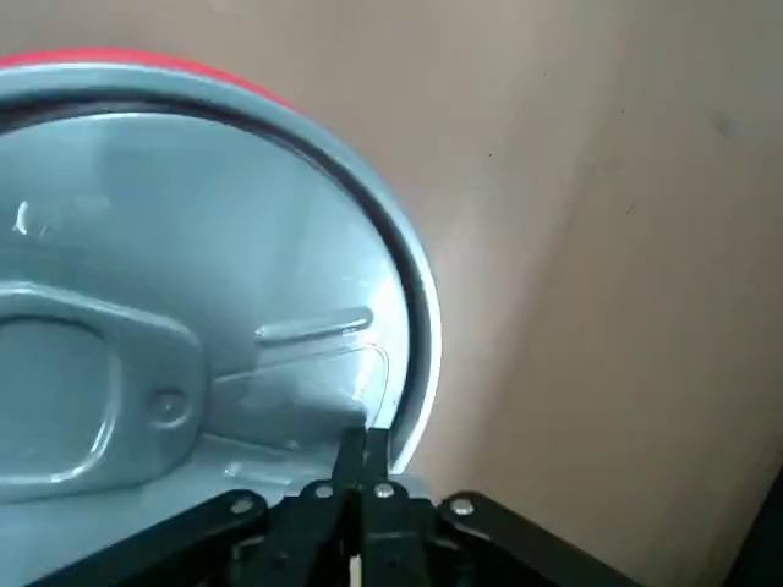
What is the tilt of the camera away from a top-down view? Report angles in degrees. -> about 31 deg
